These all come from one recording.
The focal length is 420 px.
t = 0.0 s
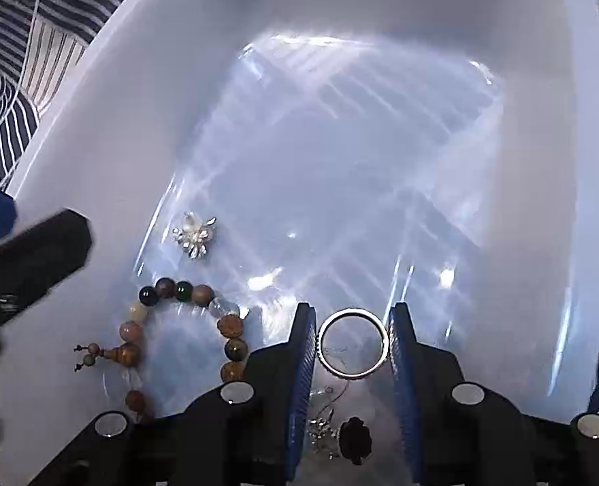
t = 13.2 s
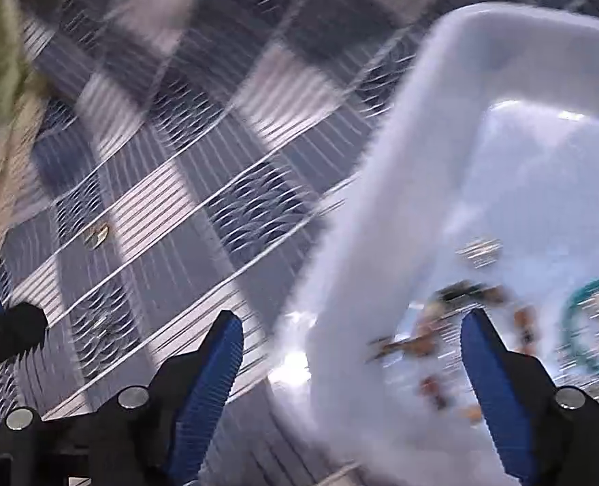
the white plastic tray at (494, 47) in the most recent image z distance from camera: 24.3 cm.
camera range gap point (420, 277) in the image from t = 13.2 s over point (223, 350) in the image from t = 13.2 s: 12.6 cm.
